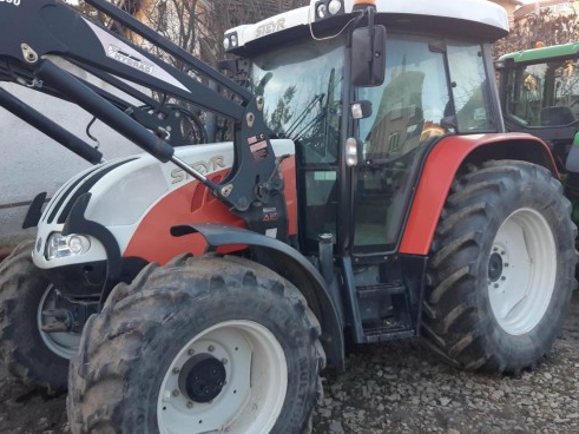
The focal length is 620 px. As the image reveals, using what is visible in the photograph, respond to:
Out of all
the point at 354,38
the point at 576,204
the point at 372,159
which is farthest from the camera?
the point at 576,204

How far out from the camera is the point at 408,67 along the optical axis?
339 cm

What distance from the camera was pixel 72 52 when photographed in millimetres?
2458

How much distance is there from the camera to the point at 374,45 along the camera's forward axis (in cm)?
274

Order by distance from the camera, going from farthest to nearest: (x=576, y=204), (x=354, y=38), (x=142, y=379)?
(x=576, y=204), (x=354, y=38), (x=142, y=379)

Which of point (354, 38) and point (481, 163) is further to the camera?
point (481, 163)

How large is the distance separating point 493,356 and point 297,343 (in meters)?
1.37

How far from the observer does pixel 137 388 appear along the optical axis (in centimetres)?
217

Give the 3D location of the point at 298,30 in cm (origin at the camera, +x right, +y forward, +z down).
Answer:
(5, 331, -100)

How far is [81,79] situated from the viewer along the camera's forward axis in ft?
9.02

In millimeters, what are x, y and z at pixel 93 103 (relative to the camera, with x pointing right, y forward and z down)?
(-792, 2514, -461)

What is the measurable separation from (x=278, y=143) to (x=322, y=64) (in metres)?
0.50

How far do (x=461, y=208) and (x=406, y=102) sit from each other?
0.65 m

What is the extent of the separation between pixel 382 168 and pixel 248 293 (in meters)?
1.28

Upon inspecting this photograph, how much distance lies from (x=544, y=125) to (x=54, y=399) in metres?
4.59

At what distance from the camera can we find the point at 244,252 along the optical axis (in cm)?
300

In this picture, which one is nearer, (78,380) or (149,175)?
(78,380)

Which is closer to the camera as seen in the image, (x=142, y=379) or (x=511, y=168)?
(x=142, y=379)

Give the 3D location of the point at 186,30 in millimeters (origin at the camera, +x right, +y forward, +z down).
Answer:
(-1374, 8314, -2505)

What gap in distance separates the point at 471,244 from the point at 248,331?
1373 mm

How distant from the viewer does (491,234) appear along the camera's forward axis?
3.32 metres

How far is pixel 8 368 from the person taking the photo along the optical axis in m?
3.31

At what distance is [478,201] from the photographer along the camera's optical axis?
3331 millimetres
